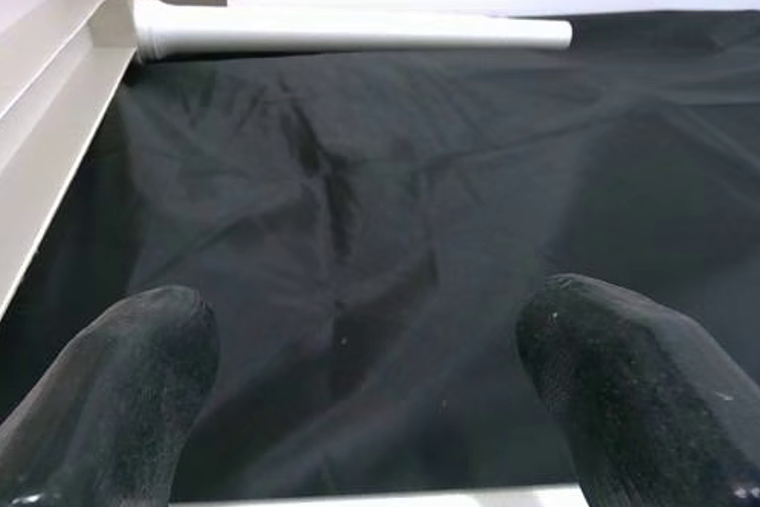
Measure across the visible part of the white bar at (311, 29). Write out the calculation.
Physical span ≈ 35.1 cm
Endpoints: (138, 29), (570, 29)
Span in the image = 570 − 138 = 432 px
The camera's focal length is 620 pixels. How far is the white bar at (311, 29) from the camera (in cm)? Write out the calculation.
Depth = focal length × physical span ÷ span in the image = 620 × 35.1 ÷ 432 = 50.4 cm
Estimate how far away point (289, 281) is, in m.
0.249
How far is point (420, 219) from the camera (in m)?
0.292
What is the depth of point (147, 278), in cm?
24.8
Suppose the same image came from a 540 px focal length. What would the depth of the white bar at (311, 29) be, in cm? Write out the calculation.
Depth = focal length × physical span ÷ span in the image = 540 × 35.1 ÷ 432 = 43.9 cm
